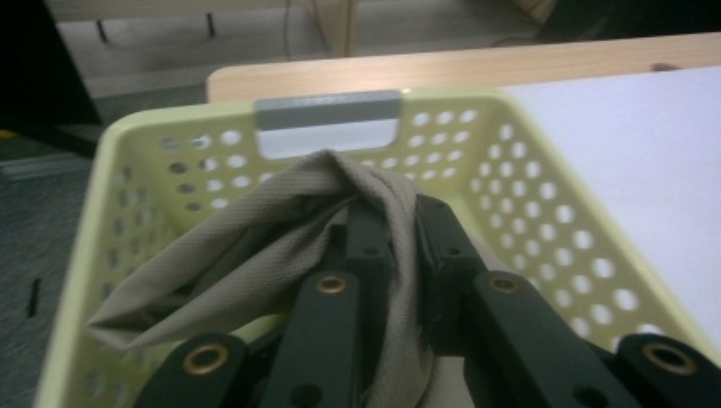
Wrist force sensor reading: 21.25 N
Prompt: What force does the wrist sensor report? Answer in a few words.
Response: 21.25 N

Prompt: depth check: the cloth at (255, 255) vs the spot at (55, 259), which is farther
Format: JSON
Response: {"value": "spot at (55, 259)"}

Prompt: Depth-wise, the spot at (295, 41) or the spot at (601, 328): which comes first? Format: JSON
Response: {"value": "spot at (601, 328)"}

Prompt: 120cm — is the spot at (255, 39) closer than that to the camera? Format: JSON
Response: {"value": false}

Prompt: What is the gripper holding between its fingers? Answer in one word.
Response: Cloth

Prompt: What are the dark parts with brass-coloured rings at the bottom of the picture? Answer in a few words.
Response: The gripper's fingers

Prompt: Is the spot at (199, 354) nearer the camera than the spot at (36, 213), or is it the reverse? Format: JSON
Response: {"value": "spot at (199, 354)"}

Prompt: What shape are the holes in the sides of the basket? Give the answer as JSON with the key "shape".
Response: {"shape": "round"}

